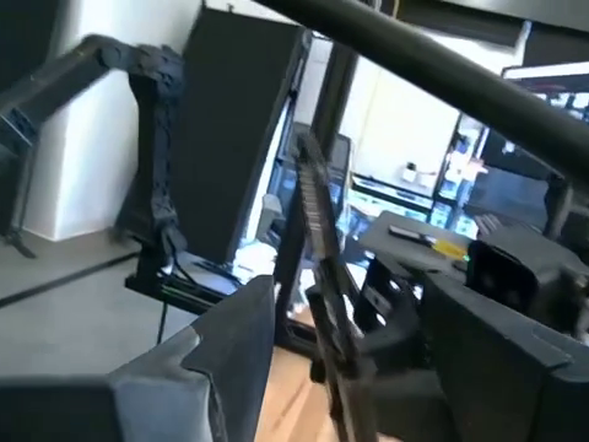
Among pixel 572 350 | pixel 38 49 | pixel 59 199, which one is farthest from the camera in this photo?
pixel 59 199

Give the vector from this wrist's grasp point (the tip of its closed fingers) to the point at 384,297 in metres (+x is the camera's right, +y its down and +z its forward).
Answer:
(0.044, 0.031, 0.149)

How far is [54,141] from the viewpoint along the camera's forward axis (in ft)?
7.940

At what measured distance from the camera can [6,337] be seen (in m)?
1.651

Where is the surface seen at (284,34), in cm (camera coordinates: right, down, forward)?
(-6.2, -114.8, 244.7)

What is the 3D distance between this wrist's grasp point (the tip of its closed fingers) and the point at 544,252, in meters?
0.151

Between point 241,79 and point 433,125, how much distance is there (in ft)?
4.221

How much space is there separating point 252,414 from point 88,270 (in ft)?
8.459

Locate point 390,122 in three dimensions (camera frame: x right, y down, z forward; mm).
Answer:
(646, -660, 2621)

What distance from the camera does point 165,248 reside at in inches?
27.17

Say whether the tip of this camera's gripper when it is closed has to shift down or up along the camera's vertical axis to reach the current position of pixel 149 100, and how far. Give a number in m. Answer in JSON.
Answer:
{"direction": "up", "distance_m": 0.220}

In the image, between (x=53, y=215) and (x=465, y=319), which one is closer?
(x=465, y=319)

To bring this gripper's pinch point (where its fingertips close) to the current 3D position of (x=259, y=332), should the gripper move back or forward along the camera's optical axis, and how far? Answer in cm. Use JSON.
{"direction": "back", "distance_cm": 2.2}

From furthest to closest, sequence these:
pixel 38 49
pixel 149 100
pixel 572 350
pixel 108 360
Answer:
pixel 38 49 → pixel 108 360 → pixel 149 100 → pixel 572 350

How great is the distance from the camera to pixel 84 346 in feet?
5.578

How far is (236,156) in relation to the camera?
2.600m

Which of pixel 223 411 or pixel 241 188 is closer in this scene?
pixel 223 411

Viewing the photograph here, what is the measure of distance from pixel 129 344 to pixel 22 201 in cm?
126.2

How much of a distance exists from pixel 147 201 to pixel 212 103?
2062 mm

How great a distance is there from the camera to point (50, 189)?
97.97 inches

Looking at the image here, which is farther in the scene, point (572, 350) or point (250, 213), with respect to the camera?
point (250, 213)

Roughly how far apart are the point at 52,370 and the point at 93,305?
0.518 meters

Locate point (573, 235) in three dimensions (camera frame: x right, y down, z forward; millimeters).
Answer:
(172, 9, 235)

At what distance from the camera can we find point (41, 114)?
573 millimetres

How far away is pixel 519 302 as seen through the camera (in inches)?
7.87

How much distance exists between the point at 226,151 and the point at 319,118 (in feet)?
6.926

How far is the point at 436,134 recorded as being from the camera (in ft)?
8.459
